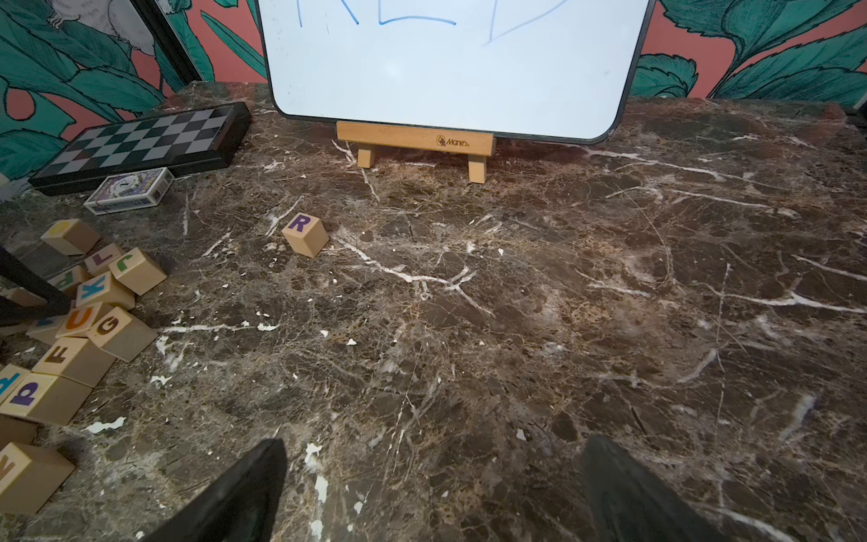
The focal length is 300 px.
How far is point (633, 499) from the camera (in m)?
0.069
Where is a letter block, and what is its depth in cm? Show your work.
Position in the image: (305, 234)
Edges: (292, 249), (320, 220)
Size in pixels = √((320 - 292)² + (249 - 220)²) = 40 px
True size ≈ 4.1 cm
Distance = focal length · true size / size in pixels = 300 · 4.1 / 40 = 30.8 cm
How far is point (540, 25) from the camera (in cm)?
28.1
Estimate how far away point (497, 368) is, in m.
0.238
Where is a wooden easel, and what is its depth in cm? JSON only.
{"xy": [474, 143], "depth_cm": 32.4}
